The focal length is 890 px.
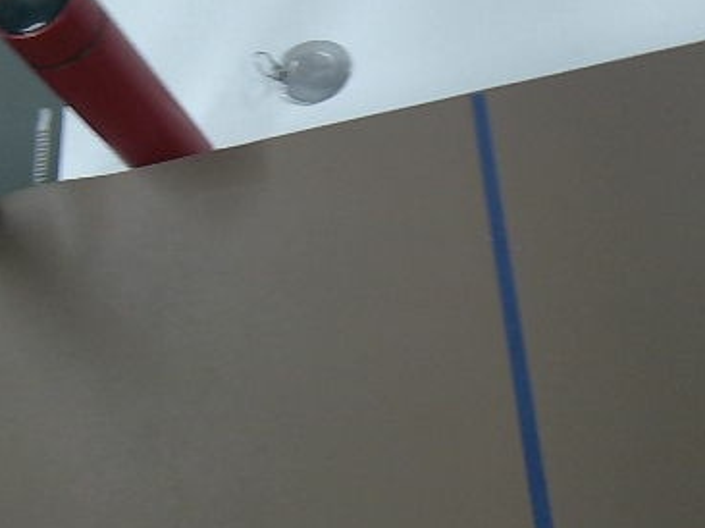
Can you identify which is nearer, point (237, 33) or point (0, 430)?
point (0, 430)

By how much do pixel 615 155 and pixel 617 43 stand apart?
0.585 ft

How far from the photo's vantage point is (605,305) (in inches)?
19.78

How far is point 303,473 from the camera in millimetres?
513

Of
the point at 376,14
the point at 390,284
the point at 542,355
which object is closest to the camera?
the point at 542,355

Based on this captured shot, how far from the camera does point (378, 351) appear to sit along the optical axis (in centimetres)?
53.3

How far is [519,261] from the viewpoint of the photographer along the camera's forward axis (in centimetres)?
53.2

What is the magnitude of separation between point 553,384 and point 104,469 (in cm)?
27.7

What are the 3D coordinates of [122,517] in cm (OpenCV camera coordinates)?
(-13.6, 15.0, 53.5)

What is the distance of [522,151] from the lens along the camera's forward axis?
0.565 m

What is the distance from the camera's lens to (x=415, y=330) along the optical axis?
532mm

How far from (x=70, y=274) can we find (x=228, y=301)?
0.401ft

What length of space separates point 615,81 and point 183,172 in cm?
29.7

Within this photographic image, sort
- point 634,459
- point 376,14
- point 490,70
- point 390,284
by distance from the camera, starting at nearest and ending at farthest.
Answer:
point 634,459, point 390,284, point 490,70, point 376,14

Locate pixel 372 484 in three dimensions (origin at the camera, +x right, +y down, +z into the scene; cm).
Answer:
(1.1, 12.4, 49.7)

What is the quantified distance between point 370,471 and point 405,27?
40.5cm

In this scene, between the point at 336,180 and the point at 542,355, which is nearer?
the point at 542,355

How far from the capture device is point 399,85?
72.8cm

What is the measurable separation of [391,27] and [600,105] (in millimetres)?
252

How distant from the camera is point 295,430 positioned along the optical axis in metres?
0.526

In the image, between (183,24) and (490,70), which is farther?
(183,24)

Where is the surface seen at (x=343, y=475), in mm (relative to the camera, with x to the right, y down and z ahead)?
(-5, 120, 505)

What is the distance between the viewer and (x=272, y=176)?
24.17 inches
